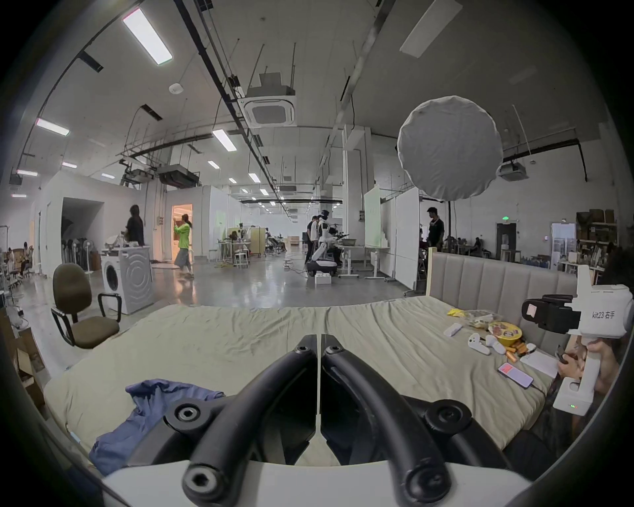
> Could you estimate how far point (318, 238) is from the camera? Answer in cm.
446.5 cm
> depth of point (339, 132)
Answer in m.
6.042 m
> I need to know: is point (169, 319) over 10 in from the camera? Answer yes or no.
Yes
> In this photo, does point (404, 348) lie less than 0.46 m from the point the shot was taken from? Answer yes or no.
No
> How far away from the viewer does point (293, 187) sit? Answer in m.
7.657 m
